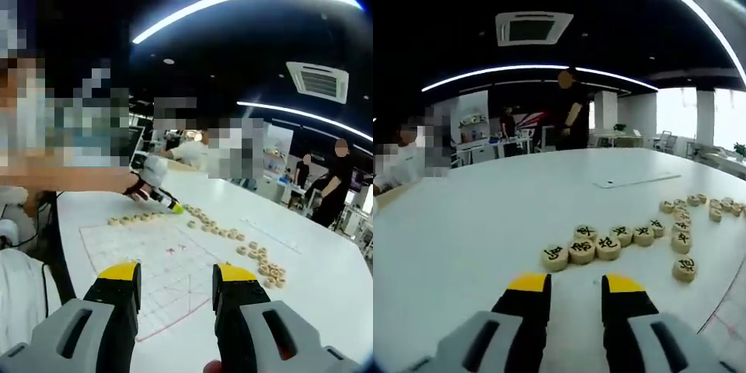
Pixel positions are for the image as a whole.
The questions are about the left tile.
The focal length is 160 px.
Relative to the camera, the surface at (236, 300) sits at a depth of 0.066 m.
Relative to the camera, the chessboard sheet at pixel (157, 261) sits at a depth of 0.296 m.
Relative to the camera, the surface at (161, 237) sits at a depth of 0.381 m.
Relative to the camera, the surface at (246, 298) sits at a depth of 0.067 m.
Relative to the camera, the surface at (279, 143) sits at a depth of 3.821 m.
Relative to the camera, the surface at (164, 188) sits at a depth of 0.755 m.
